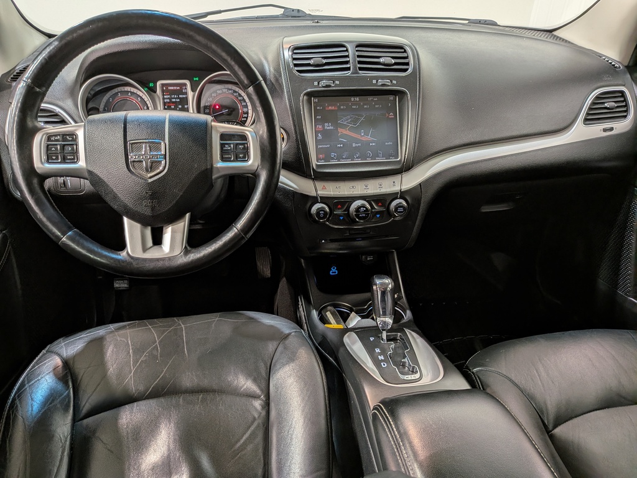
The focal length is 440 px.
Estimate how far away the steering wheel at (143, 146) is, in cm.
66.4
